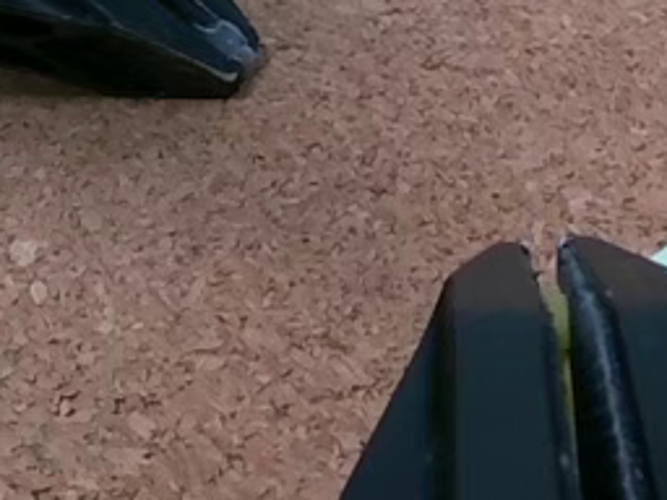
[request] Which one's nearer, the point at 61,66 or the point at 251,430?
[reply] The point at 251,430.
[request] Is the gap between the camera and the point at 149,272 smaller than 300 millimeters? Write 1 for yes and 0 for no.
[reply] 1
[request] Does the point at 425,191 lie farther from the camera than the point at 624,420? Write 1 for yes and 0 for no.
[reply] 1
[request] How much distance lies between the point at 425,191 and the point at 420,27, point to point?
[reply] 31 millimeters.
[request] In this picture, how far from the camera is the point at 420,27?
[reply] 144 millimeters.
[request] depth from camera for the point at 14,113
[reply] 148 millimeters.
